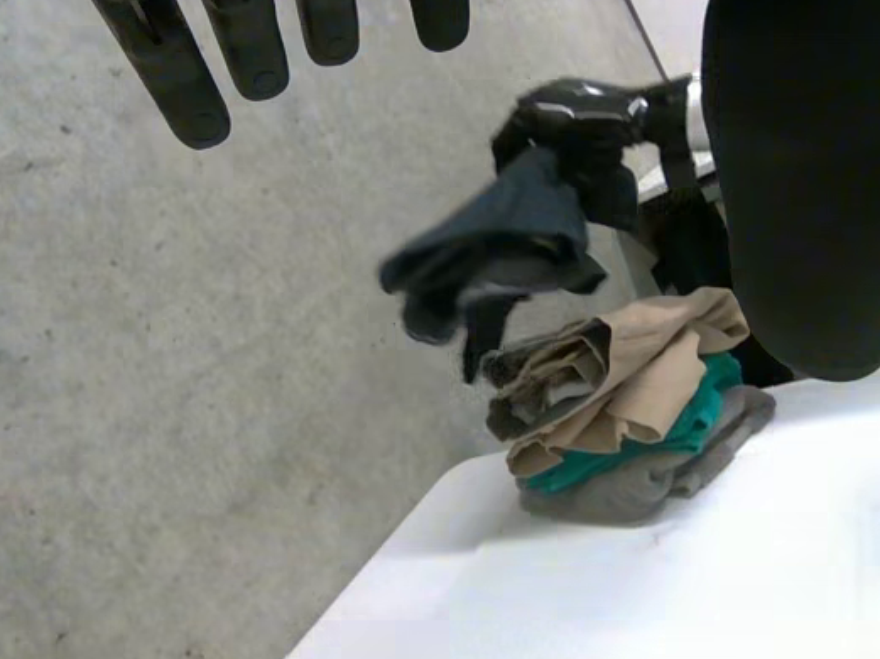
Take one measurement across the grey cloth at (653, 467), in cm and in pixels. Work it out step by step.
Actual size ≈ 24.3 cm
Endpoints: (544, 515), (772, 416)
Size in pixels = √((772 - 544)² + (515 - 416)²) = 249 px
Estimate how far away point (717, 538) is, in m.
0.517
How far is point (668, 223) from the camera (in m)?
1.854
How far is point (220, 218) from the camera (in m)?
0.806
